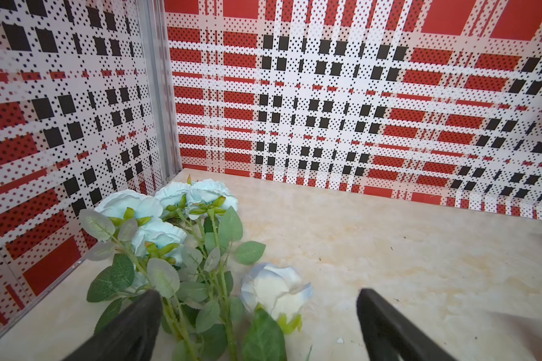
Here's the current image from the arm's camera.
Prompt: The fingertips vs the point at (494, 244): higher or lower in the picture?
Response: Lower.

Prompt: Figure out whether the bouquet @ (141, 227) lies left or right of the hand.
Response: Left.

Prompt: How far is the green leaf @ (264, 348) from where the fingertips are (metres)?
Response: 0.110 m.

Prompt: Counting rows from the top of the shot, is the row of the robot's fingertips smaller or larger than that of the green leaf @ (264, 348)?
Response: Smaller.

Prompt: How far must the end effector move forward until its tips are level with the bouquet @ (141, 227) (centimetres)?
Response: 14.7 cm.

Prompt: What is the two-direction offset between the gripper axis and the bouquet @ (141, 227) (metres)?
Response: Left: 0.147 m; down: 0.077 m.

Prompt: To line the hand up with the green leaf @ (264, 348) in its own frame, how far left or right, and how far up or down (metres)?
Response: Right: 0.005 m; down: 0.105 m.

